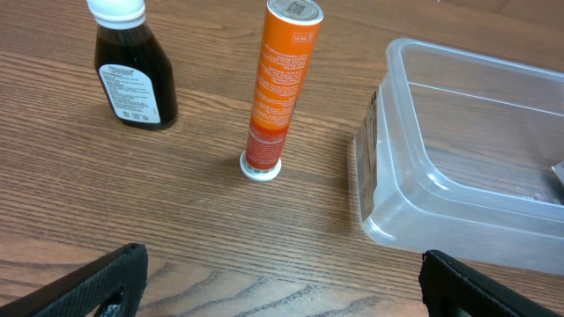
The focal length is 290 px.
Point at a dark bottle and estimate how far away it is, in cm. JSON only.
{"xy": [132, 62], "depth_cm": 18.7}
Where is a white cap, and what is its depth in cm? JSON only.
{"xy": [118, 13], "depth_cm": 16.3}
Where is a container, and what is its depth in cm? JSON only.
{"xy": [461, 152], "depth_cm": 29.8}
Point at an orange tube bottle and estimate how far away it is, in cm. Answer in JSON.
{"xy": [294, 16], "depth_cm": 12.9}
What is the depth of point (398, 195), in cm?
16.9
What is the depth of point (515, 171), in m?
0.30
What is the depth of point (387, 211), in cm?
18.3
